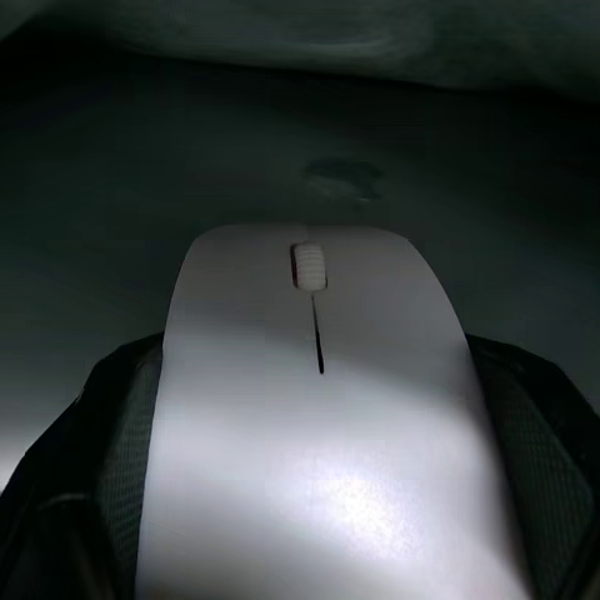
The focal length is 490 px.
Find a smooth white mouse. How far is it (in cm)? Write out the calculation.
Position in the image: (324, 461)
Edges: (155, 413), (485, 413)
Apparent span = 485 − 155 = 330 px
Actual span ≈ 5.2 cm
Depth = focal length × actual span ÷ apparent span = 490 × 5.2 ÷ 330 = 7.7 cm
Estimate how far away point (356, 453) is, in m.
0.072
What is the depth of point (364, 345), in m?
0.083
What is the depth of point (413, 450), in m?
0.073
